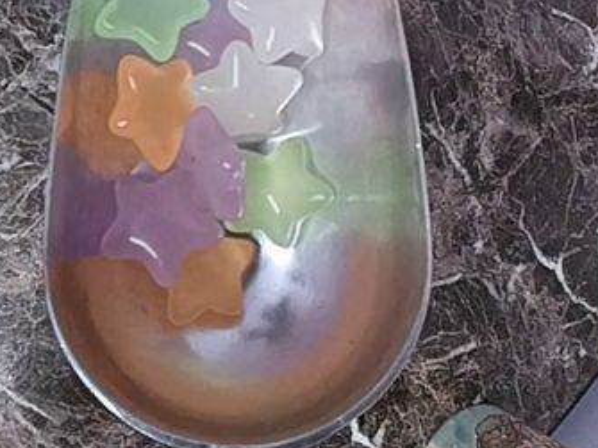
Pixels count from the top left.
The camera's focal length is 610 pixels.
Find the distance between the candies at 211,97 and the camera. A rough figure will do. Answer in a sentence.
That's 4 in.
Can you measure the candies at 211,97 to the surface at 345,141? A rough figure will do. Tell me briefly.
1 in
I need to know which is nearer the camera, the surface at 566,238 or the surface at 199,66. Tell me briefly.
The surface at 199,66.
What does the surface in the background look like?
It is a dark, marble-patterned surface with white veins.
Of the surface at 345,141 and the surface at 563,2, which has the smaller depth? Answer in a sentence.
The surface at 345,141 sits closer.
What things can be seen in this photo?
Colorful star-shaped pieces, a shiny metal scoop or tray, a marbled surface, and part of a pale greenish and brown object at the bottom right.
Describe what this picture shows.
Several glossy star-shaped pieces in green, orange, purple and white sit in a shiny metal scoop or tray with a rounded end, on a dark marbled surface.
